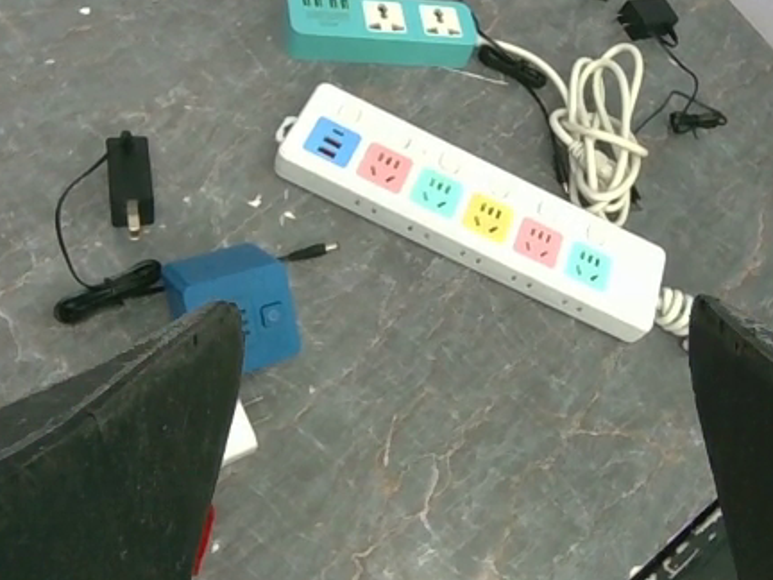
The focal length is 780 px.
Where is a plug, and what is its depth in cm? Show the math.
Location: (129, 176)
Edge pixels: (125, 131), (135, 238)
Span in the image = √((135 − 125)² + (238 − 131)²) = 107 px
True span ≈ 6.9 cm
Distance from the camera = focal length × true span ÷ span in the image = 780 × 6.9 ÷ 107 = 50.3 cm
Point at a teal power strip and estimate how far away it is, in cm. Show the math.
Location: (346, 25)
Edge pixels: (287, 23), (476, 33)
Span in the image = √((476 − 287)² + (33 − 23)²) = 189 px
True span ≈ 15.9 cm
Distance from the camera = focal length × true span ÷ span in the image = 780 × 15.9 ÷ 189 = 65.6 cm
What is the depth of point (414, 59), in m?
0.653
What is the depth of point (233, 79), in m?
0.593
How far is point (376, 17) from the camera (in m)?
0.632
